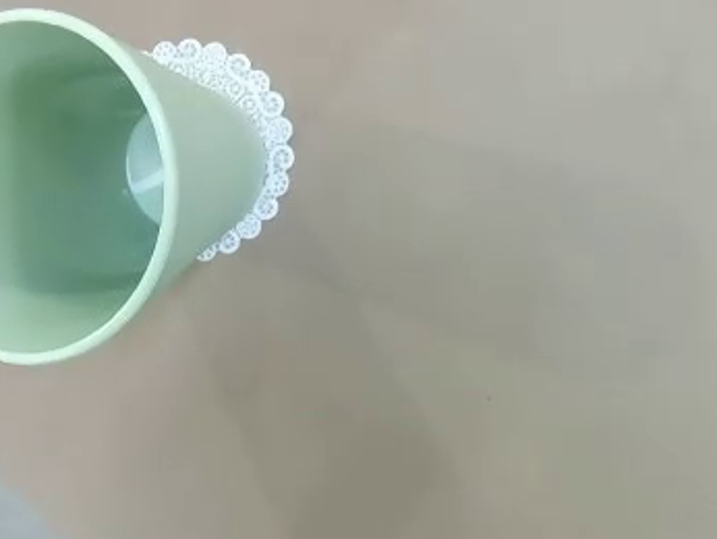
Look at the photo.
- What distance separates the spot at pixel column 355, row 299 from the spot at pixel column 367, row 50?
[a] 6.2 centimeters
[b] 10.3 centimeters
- b
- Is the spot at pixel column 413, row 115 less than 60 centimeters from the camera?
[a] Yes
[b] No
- a
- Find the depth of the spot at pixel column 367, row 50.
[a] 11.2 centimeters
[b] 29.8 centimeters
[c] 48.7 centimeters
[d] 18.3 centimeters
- b
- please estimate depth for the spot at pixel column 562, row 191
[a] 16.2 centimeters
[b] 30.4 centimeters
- b
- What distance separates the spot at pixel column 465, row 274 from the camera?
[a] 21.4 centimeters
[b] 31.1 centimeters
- b
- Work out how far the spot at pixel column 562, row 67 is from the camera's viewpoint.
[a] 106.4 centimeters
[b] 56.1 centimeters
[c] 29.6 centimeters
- c
